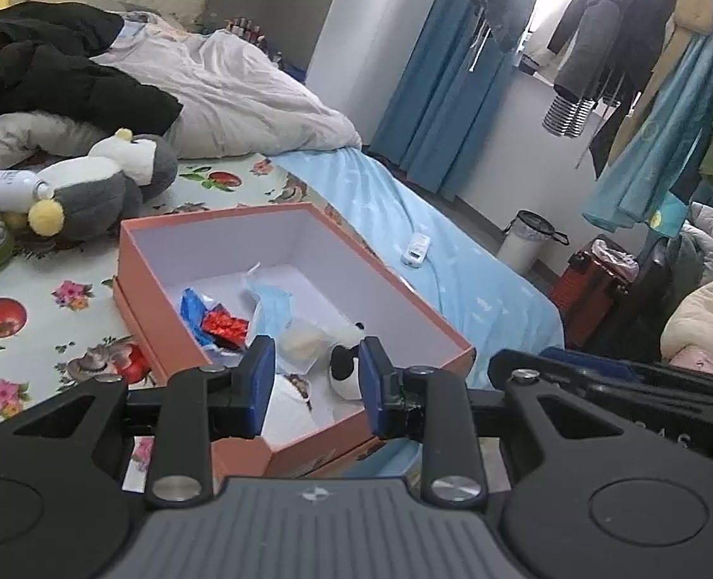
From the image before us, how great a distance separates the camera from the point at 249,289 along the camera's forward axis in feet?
2.236

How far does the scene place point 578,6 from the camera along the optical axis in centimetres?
144.1

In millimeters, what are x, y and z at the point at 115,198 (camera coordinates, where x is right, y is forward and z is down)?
(-342, 605, -125)

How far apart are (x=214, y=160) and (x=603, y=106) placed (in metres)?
1.952

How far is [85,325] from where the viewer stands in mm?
523

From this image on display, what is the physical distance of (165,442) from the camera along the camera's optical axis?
0.235 feet

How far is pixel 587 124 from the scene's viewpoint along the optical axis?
82.90 inches

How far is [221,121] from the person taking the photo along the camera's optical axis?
0.954m

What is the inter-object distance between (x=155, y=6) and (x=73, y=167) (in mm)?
1674

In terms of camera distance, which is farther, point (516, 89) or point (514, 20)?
point (516, 89)

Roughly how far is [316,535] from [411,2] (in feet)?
8.871

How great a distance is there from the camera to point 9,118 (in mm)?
629

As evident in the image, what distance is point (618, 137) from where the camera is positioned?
50.37 inches

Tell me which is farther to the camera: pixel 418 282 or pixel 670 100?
pixel 670 100

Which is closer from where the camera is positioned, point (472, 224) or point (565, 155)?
point (565, 155)

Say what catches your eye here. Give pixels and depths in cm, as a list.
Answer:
- grey-and-white penguin plush [98,185]: 58.0 cm

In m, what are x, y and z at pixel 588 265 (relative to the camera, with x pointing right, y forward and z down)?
(0.956, 1.788, -0.077)

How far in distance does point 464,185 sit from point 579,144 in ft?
2.436
